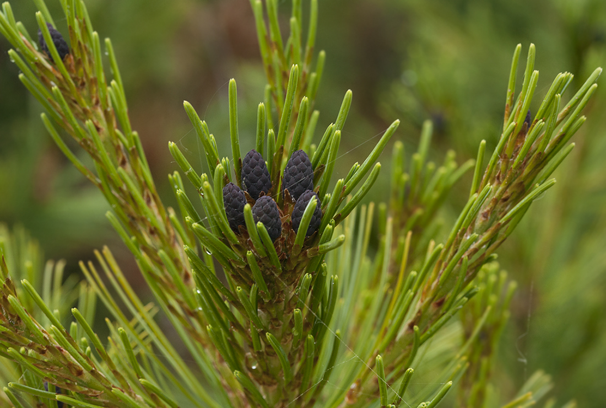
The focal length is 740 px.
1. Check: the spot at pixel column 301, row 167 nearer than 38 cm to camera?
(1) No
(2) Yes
(2) Yes
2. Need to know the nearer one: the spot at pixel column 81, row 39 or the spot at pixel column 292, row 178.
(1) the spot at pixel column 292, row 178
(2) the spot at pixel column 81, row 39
(1) the spot at pixel column 292, row 178
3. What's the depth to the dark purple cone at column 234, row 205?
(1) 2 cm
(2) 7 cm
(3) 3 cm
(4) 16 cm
(4) 16 cm
